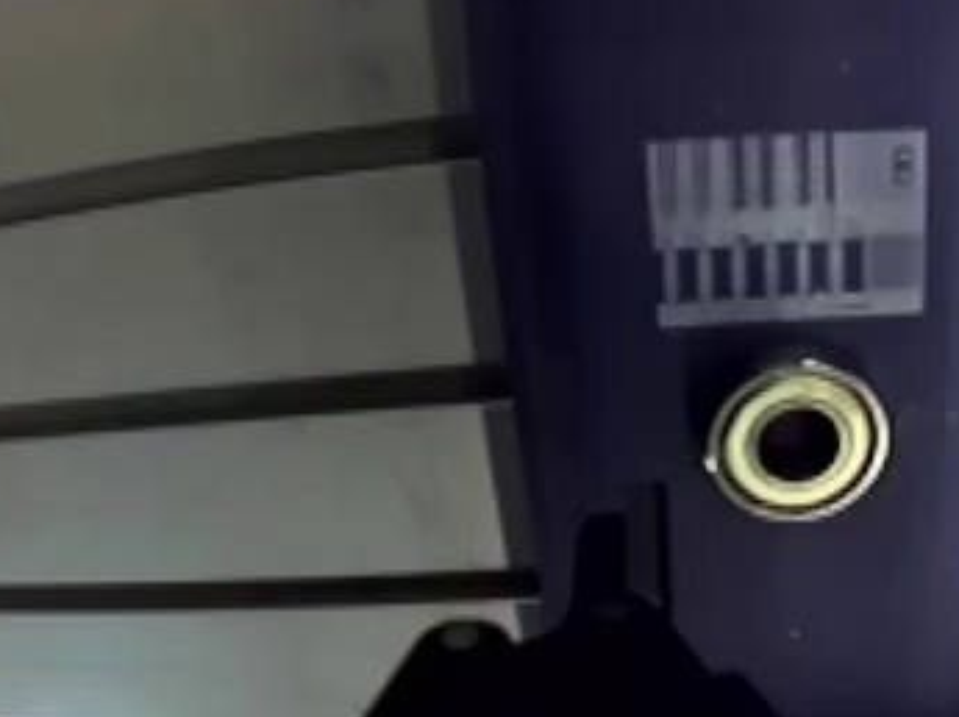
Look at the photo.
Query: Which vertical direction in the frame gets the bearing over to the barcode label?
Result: up
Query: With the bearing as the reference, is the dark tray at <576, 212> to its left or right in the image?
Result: left
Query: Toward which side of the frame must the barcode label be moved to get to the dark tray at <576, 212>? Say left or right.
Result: left
